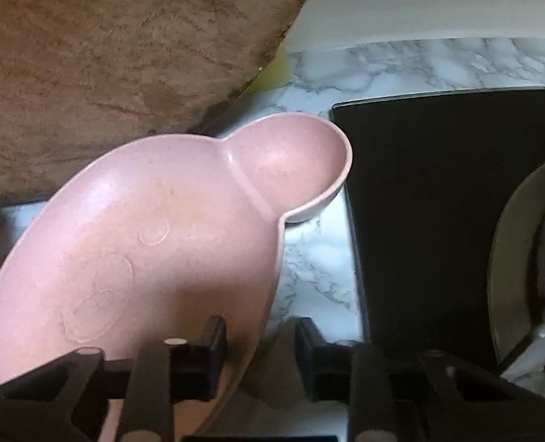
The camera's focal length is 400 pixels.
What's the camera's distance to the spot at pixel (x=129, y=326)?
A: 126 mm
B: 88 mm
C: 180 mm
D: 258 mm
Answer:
C
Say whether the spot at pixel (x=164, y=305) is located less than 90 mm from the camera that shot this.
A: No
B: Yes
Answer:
A
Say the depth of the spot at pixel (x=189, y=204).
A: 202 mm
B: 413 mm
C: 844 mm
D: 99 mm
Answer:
A
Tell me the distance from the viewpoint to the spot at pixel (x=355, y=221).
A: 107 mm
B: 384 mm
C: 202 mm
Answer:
C
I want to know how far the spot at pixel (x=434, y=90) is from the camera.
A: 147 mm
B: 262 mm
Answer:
B
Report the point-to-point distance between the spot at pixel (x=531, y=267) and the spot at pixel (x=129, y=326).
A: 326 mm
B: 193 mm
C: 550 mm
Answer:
B
